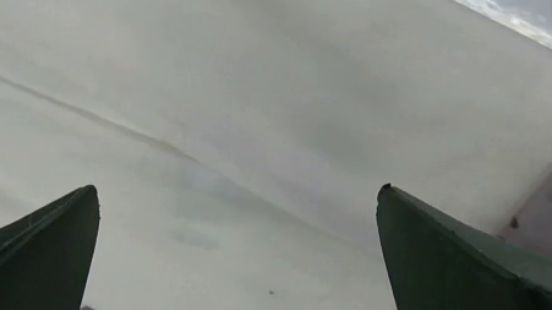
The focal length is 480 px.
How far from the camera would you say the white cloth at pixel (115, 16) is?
0.248 m, roughly.

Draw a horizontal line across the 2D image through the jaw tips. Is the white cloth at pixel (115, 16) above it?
Yes.

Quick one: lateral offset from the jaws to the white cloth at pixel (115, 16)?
0.064 m left, approximately.

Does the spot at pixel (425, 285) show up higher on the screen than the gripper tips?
No.

